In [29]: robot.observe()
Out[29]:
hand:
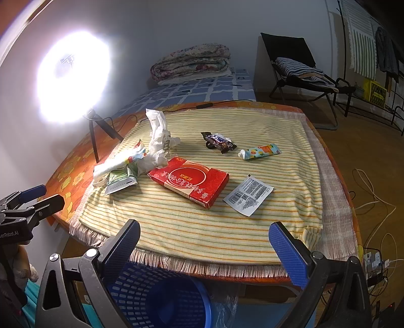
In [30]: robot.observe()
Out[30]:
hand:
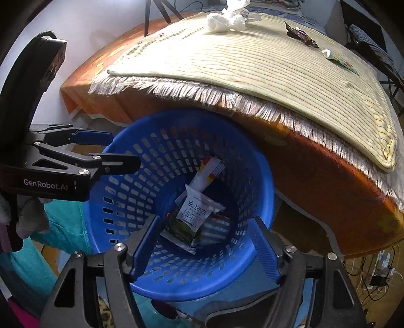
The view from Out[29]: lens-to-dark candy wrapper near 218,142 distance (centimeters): 35.3
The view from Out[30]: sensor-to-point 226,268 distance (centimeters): 14.3
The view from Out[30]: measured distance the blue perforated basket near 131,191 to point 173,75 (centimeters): 22.5
